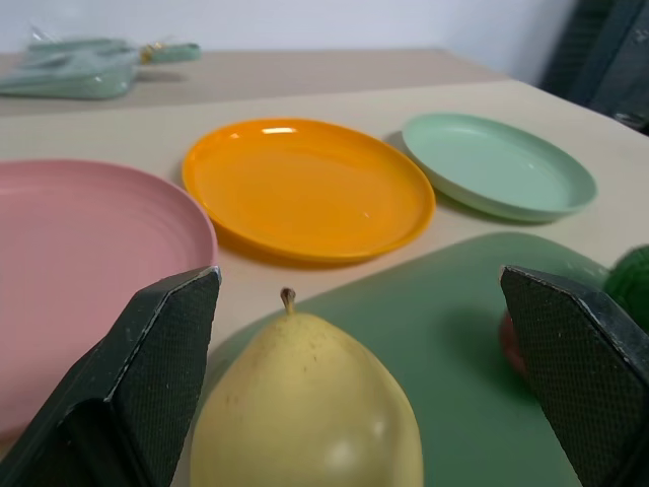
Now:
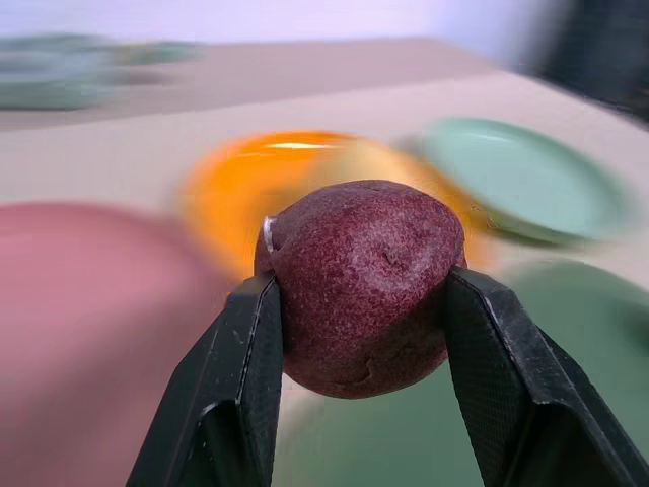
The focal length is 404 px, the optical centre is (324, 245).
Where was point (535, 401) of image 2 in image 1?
on the gripper
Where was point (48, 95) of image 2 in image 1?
[80, 87]
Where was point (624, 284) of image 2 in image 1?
[575, 254]
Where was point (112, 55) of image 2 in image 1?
[136, 56]
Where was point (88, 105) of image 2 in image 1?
[113, 96]
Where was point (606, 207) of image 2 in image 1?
[574, 191]
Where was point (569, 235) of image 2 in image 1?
[527, 210]
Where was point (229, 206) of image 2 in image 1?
[221, 173]
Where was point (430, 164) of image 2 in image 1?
[407, 149]
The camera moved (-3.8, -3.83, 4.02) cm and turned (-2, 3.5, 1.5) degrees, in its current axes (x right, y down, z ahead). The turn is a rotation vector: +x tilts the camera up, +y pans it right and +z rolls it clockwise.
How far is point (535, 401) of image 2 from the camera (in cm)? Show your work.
In image 1: it moves with the camera, so can't triangulate
Estimated depth ~ 6.0 cm
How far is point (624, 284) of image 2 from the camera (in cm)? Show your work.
In image 1: (575, 254)
Lens distortion: small
Corrected for the turn = (575, 254) rotated by (2, -3.5, -1.5) degrees = (542, 234)
Parallax in x = 542 - 624 = -82 px
Pixels from centre = 542 - 324 = 218 px
Depth = (focal length * move right - pixels from centre * move ahead) / parallax = (404 * (-3.8) - 218 * 4.02) / (-82) = (-1535.2 - 876.36) / (-82) = -2411.56 / (-82) = 29.4 cm
